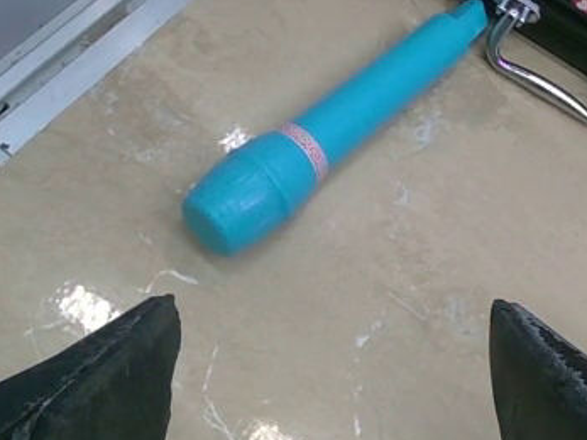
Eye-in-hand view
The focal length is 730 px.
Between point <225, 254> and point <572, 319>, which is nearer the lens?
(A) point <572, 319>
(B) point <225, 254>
B
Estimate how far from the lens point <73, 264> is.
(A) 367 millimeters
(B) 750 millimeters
A
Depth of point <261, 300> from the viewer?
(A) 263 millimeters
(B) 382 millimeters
B
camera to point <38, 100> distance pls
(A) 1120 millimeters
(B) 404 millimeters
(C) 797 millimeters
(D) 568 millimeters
B
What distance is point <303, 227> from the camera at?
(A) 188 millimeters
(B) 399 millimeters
B
